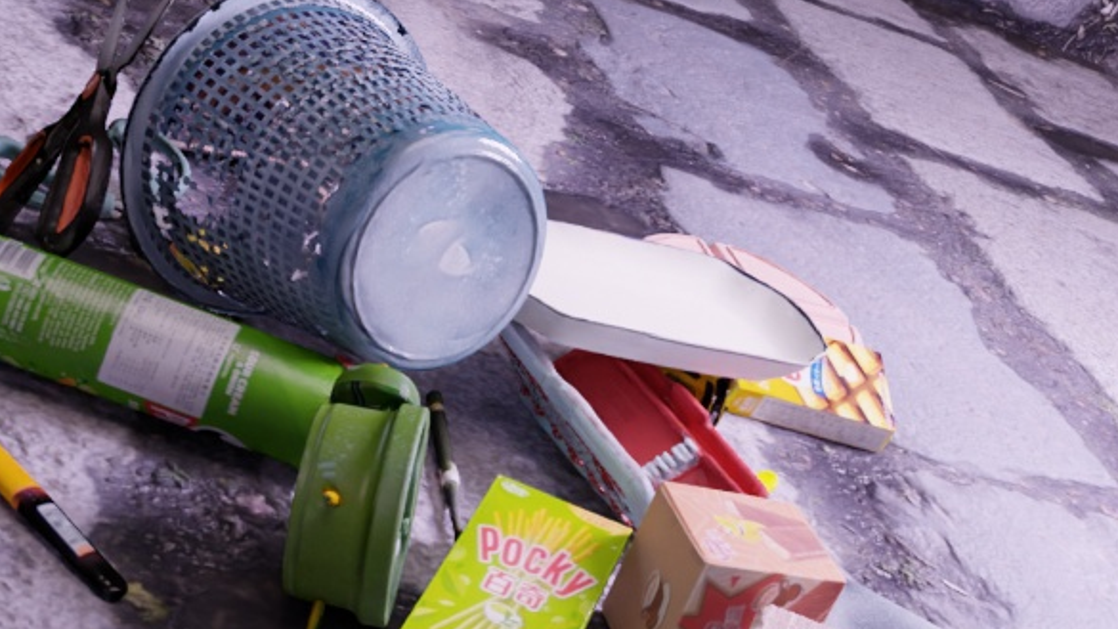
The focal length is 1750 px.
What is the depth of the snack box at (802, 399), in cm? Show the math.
Edges: (731, 385), (895, 430)
Actual size parallel to the image plane ~ 13.2 cm
Size in pixels = sqrt((895 - 731)**2 + (430 - 385)**2) = 170 px
Depth = focal length * actual size / size in pixels = 1750 * 13.2 / 170 = 135.9 cm
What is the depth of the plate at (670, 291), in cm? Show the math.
Edges: (533, 279), (825, 344)
Actual size parallel to the image plane ~ 20.5 cm
Size in pixels = sqrt((825 - 533)**2 + (344 - 279)**2) = 299 px
Depth = focal length * actual size / size in pixels = 1750 * 20.5 / 299 = 120.0 cm
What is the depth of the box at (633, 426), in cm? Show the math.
Edges: (502, 334), (767, 494)
Actual size parallel to the image plane ~ 20.0 cm
Size in pixels = sqrt((767 - 502)**2 + (494 - 334)**2) = 310 px
Depth = focal length * actual size / size in pixels = 1750 * 20.0 / 310 = 112.9 cm
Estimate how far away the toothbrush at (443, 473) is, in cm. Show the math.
Edges: (429, 391), (460, 534)
Actual size parallel to the image plane ~ 8.9 cm
Size in pixels = sqrt((460 - 429)**2 + (534 - 391)**2) = 146 px
Depth = focal length * actual size / size in pixels = 1750 * 8.9 / 146 = 106.7 cm
